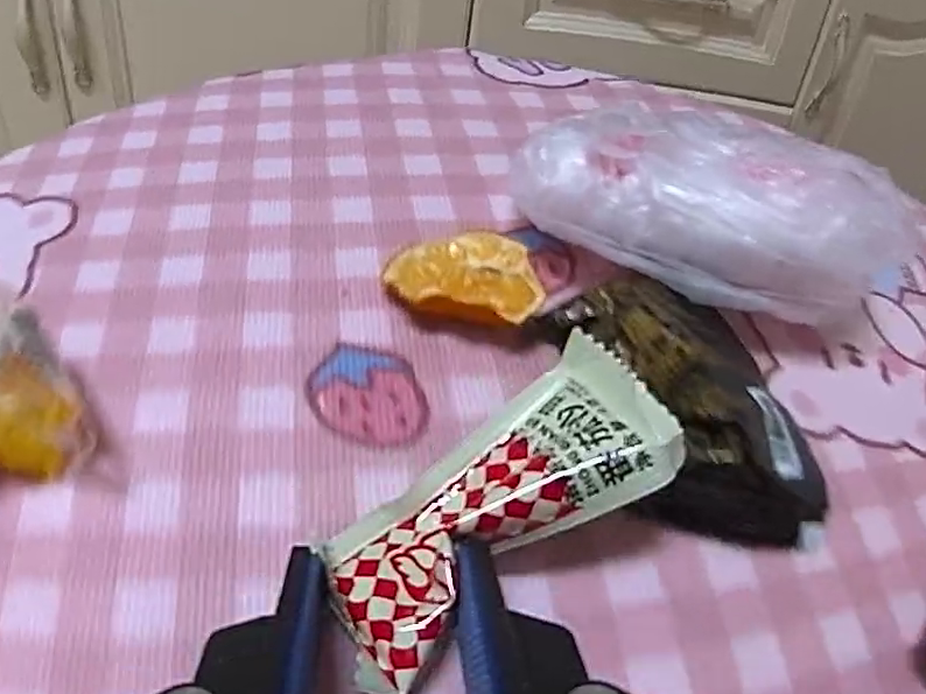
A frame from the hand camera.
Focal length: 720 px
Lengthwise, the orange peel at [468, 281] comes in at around 40 mm.
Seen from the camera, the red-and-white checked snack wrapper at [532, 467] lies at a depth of 123 mm.
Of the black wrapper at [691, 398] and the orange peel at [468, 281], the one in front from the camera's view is the black wrapper.
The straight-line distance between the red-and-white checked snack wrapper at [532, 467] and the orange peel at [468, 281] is 65 mm.
